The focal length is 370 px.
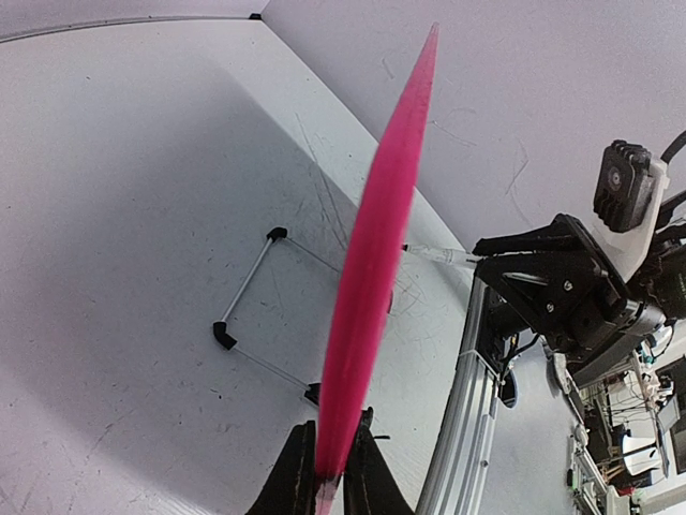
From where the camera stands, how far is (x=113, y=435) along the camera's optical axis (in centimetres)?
19.8

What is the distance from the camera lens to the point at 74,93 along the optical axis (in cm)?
29.3

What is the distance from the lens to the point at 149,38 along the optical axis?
412 mm

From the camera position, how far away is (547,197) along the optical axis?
2.130ft

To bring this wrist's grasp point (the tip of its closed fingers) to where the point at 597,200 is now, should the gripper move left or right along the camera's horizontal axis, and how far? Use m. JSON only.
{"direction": "right", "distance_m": 0.179}

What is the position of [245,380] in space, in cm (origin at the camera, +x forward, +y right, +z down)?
(29.1, -7.5, 11.0)

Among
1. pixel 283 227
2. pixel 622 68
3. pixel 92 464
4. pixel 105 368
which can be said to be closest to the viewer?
pixel 92 464

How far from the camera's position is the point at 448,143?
0.69 meters

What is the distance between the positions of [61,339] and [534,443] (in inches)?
29.31

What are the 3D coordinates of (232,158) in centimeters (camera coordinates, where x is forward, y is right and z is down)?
(41.2, -12.0, -10.9)

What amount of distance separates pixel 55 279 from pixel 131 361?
0.281ft

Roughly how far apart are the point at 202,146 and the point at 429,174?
490 millimetres

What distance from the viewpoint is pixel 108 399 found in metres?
0.21

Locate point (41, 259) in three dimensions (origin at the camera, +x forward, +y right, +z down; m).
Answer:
(0.216, -0.223, 0.006)

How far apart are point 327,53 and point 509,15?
379 mm

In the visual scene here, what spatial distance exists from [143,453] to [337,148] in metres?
0.51

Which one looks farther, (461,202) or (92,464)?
(461,202)

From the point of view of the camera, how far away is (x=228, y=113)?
1.471 ft

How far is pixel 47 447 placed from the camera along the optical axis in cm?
16.2

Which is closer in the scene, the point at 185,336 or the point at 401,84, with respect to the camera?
the point at 185,336

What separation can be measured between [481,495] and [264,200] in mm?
483

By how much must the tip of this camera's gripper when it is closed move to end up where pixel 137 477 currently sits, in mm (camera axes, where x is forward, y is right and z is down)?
(99, -136, 105)

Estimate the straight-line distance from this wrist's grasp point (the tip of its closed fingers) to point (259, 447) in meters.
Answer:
0.21

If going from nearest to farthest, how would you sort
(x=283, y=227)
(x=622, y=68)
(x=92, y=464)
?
1. (x=92, y=464)
2. (x=283, y=227)
3. (x=622, y=68)

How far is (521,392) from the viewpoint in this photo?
61.1 centimetres

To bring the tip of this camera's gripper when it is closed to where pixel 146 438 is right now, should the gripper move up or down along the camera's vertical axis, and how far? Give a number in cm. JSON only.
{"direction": "down", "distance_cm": 8.1}

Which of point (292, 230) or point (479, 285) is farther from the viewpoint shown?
point (479, 285)
